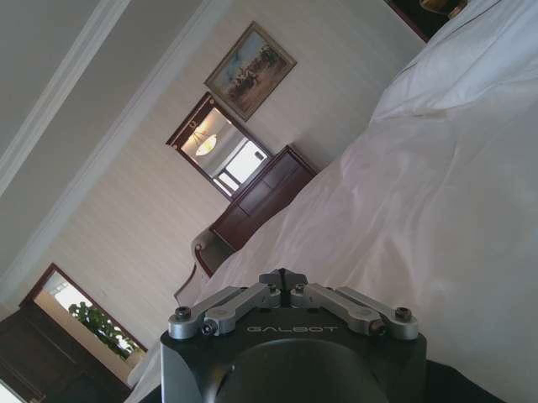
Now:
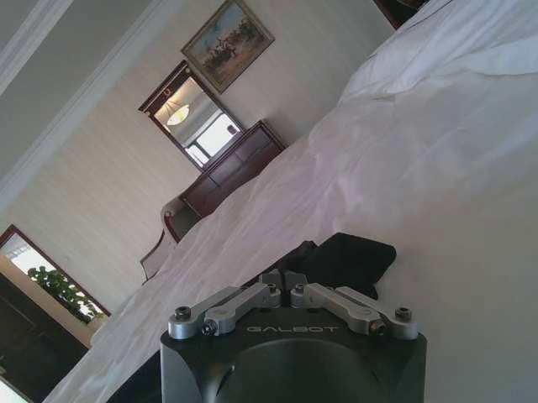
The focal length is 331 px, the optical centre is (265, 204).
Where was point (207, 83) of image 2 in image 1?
[231, 112]
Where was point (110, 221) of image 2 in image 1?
[143, 255]
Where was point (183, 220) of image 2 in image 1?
[214, 253]
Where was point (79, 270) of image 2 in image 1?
[115, 305]
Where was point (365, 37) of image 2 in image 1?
[391, 51]
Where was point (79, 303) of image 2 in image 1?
[118, 338]
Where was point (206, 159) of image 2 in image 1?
[235, 188]
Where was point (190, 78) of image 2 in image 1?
[214, 109]
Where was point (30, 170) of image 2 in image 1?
[67, 209]
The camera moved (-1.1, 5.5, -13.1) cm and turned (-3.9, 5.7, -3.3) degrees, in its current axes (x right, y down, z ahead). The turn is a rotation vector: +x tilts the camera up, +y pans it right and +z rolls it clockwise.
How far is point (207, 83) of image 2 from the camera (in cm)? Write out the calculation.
Match in image 1: (231, 112)
Lens distortion: small
Corrected for the turn = (231, 112) rotated by (3.9, -5.7, 3.3) degrees = (202, 83)
Parallax in x = 202 − 207 = -5 px, too small to triangulate
Depth by eye ≈ 348.8 cm
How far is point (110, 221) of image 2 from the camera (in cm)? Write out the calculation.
Match in image 1: (143, 255)
Lens distortion: small
Corrected for the turn = (143, 255) rotated by (3.9, -5.7, 3.3) degrees = (103, 226)
Parallax in x = 103 − 110 = -7 px, too small to triangulate
Depth by eye ≈ 399.9 cm
